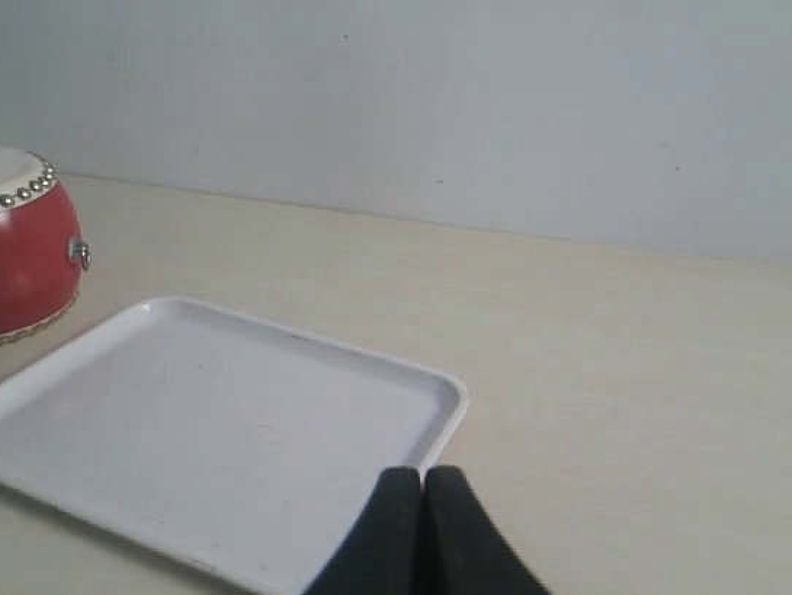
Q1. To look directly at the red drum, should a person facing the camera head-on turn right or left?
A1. right

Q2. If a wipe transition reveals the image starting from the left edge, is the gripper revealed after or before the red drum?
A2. after

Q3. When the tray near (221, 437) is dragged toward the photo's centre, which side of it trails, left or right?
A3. left

